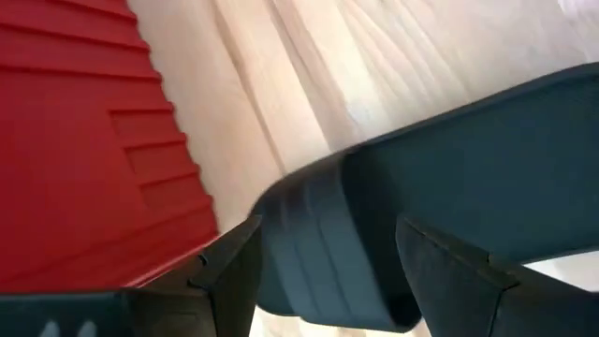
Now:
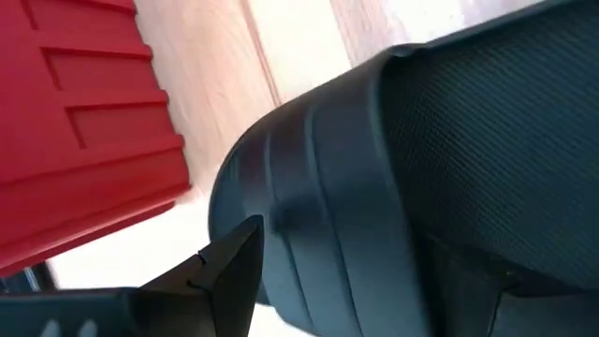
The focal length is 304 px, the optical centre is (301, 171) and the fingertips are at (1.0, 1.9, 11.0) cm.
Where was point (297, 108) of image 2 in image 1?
[296, 181]
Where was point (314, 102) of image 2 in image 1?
[307, 178]
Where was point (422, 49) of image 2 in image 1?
[365, 146]
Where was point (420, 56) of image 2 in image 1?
[365, 149]
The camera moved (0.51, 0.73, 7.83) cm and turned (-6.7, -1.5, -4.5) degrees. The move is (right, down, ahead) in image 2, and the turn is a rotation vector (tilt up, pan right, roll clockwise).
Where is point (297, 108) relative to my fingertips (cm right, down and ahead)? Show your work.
Same point in image 1: (296, 181)
Lens distortion: small
Without the rotation = (296, 181) rotated by (6.7, 1.5, 4.5) degrees = (305, 145)
Disparity in y = 145 - 108 = 37 px
Pixels from centre = 145 - 171 = -26 px
Depth = (focal length * move down - pixels from centre * move ahead) / disparity = (304 * 0.73 - (-26) * 7.83) / 37 = (221.92 - (-203.58)) / 37 = 425.5 / 37 = 11.5 cm
Right of the camera = (x - centre x) * depth / focal length = (297 - 301) * 11.5 / 304 = -0.2 cm
Down from the camera = (y - centre y) * depth / focal length = (108 - 171) * 11.5 / 304 = -2.4 cm
Offset = (right, down, depth) - fingertips = (-0.2, -2.4, 11.5) - (1.0, 1.9, 11.0) = (-1.2, -4.3, 0.5) cm
Would the fingertips close on that exact spot? no
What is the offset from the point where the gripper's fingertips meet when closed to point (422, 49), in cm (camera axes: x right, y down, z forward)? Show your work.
Same point in image 1: (365, 146)
Lens distortion: small
Without the rotation = (365, 146) rotated by (6.7, 1.5, 4.5) degrees = (378, 115)
Disparity in y = 115 - 49 = 66 px
Pixels from centre = 115 - 171 = -56 px
Depth = (focal length * move down - pixels from centre * move ahead) / disparity = (304 * 0.73 - (-56) * 7.83) / 66 = (221.92 - (-438.48)) / 66 = 660.4 / 66 = 10.0 cm
Right of the camera = (x - centre x) * depth / focal length = (422 - 301) * 10.0 / 304 = 4.0 cm
Down from the camera = (y - centre y) * depth / focal length = (49 - 171) * 10.0 / 304 = -4.0 cm
Offset = (right, down, depth) - fingertips = (4.0, -4.0, 10.0) - (1.0, 1.9, 11.0) = (3.0, -5.9, -1.0) cm
Would the fingertips close on that exact spot? no
